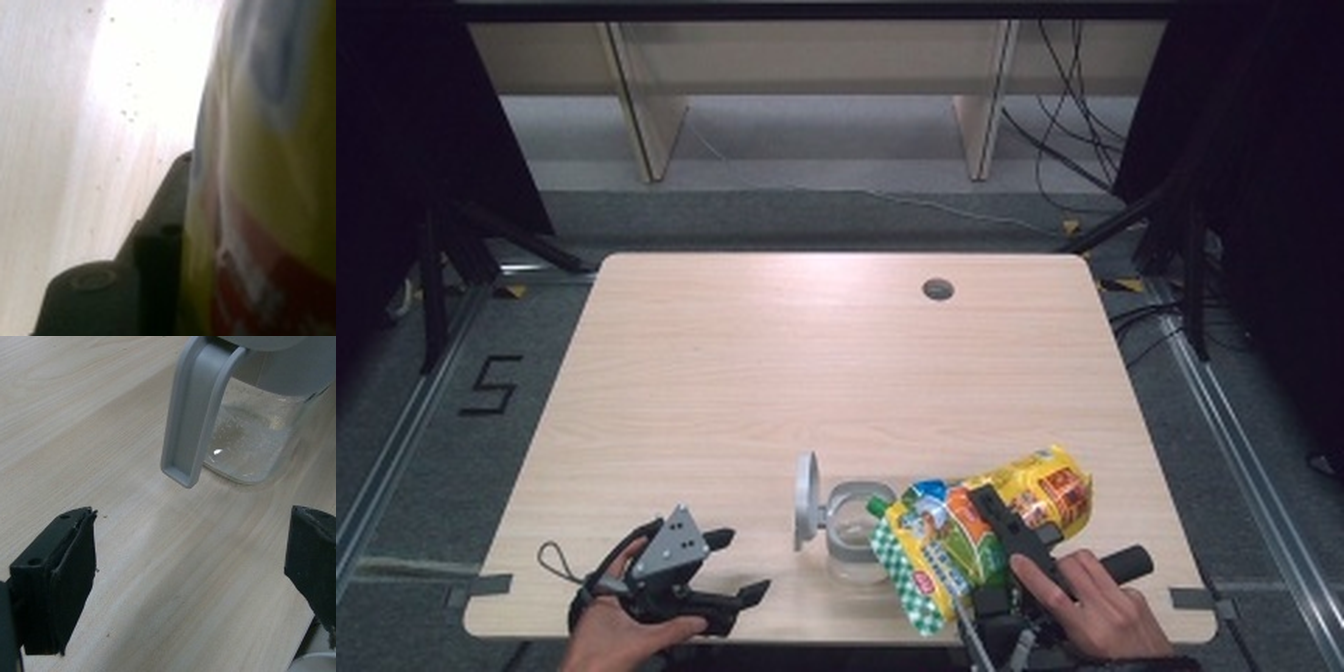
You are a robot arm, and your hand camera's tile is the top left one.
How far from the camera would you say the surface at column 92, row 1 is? I'd estimate 24.8 cm.
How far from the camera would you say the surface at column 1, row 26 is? I'd estimate 21.1 cm.
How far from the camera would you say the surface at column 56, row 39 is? I'd estimate 23.6 cm.
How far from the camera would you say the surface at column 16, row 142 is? I'd estimate 23.2 cm.
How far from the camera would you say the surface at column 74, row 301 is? I'd estimate 7.4 cm.
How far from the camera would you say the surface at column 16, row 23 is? I'd estimate 21.7 cm.
